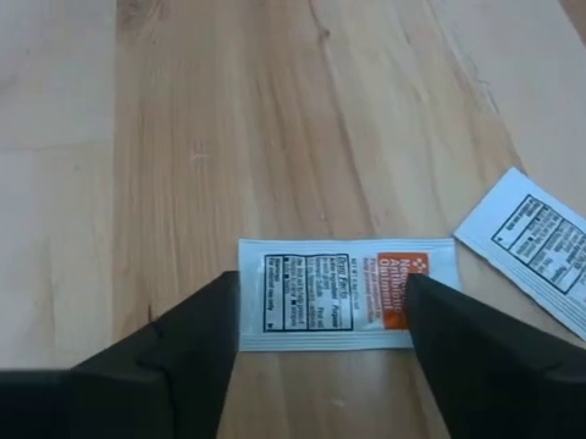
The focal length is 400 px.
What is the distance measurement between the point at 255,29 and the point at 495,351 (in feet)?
0.388

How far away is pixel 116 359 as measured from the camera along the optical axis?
6.1 cm

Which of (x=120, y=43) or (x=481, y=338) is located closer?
(x=481, y=338)

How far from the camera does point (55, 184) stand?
0.364 feet

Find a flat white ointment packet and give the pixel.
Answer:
(346, 293)

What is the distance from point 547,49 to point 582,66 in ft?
0.041

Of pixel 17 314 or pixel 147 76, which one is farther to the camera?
pixel 147 76

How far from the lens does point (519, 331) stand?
72 mm

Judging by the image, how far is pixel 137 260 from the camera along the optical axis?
10.4 cm

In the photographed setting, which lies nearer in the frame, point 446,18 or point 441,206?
point 441,206

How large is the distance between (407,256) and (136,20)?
0.386 feet

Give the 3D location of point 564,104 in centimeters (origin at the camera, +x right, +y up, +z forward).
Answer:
(8.6, 3.7, 12.6)

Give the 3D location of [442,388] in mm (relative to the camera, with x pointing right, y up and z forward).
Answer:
(33, -37, 87)

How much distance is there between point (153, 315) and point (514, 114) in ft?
0.400

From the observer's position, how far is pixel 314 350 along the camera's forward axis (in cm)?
9.8

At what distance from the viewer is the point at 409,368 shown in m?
0.097

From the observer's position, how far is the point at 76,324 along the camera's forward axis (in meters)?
0.098

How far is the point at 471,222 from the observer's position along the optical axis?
4.36 inches
